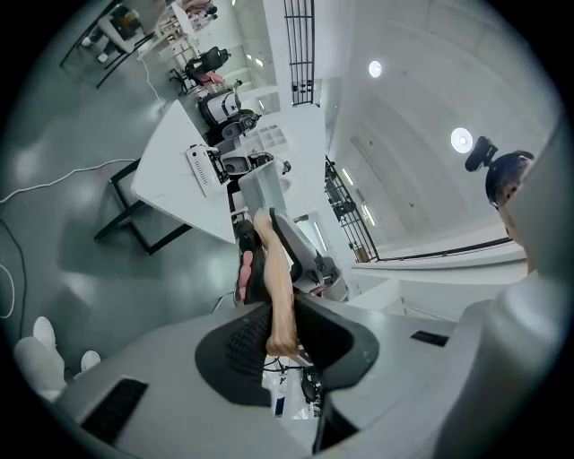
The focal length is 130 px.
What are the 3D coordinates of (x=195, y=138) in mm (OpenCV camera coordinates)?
(-570, -565, 661)

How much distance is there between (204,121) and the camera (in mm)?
2680

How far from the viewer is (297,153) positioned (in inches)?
127.73

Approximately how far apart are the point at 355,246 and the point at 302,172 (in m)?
2.915

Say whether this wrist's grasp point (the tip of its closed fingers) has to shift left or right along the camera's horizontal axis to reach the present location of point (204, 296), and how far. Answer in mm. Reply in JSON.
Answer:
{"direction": "left", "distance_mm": 1023}

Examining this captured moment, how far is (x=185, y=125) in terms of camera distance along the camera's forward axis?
545 mm

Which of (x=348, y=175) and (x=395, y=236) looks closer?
(x=395, y=236)

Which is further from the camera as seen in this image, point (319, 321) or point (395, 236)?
point (395, 236)

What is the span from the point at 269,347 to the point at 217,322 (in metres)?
0.043

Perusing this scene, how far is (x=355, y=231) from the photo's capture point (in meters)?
4.260

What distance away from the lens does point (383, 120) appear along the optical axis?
342.7cm

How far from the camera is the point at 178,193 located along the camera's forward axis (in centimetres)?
44.3

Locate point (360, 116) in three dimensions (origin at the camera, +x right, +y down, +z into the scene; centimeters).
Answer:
(310.9, -476.3, 438.2)

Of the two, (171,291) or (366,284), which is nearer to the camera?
(171,291)

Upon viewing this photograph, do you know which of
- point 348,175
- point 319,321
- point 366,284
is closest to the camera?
point 319,321

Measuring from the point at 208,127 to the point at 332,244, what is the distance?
4990mm

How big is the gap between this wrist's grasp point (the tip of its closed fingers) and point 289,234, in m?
0.066

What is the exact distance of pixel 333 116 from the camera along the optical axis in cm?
478.5

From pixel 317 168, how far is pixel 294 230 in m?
3.483

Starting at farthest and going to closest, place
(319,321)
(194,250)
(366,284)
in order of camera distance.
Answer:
(366,284)
(194,250)
(319,321)

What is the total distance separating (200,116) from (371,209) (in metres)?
7.255

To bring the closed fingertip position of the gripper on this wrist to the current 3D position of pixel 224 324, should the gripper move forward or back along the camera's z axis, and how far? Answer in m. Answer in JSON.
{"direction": "back", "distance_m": 0.049}

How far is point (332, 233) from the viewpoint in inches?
167.99

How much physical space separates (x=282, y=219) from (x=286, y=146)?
3.779 meters

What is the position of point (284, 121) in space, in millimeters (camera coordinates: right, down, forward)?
(-70, -3282, 3513)

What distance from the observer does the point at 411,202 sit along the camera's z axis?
3.669 meters

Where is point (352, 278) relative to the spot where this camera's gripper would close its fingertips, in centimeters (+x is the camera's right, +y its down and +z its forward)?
(179.4, 133.5, 331.8)
